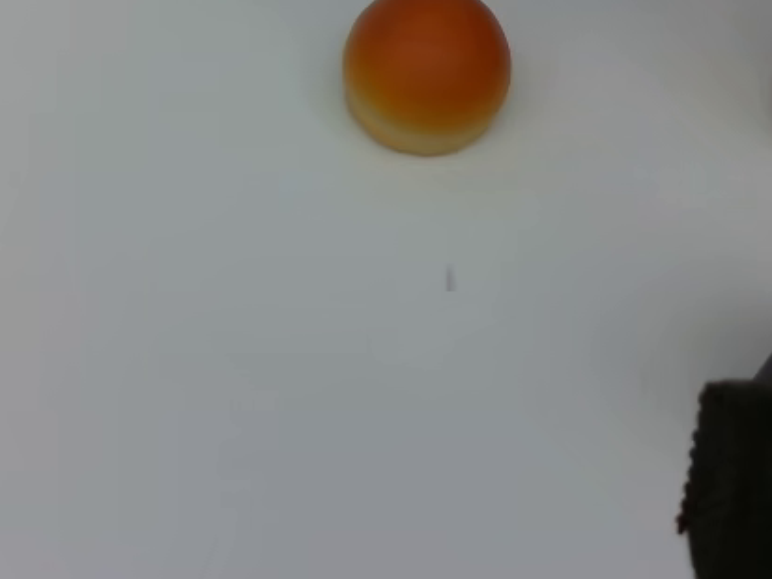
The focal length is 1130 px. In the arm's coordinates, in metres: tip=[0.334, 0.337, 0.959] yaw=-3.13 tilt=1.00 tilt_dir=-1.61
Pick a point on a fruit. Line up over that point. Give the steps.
Fruit: at (427, 64)
Going straight down, the gripper lands: below the picture
Error right in the picture ≈ 0.067 m
Error up in the picture ≈ 0.219 m
Picture right, in the arm's axes = (cos(yaw), sin(yaw)) = (cos(-3.13), sin(-3.13)) = (-1.000, -0.012)
Picture up, in the arm's axes = (-sin(yaw), cos(yaw)) = (0.012, -1.000)
Move = error right × picture right + error up × picture up = 0.067 × (-1.000, -0.012) + 0.219 × (0.012, -1.000) = (-0.064, -0.220) m
New position = tip + move = (0.334, 0.337) + (-0.064, -0.220) = (0.270, 0.117) m
Length of the move = √((-0.064)² + (-0.220)²) = 0.229 m
Lined up before moving (within 0.02 m)? 0.229 ≥ 0.02, so no
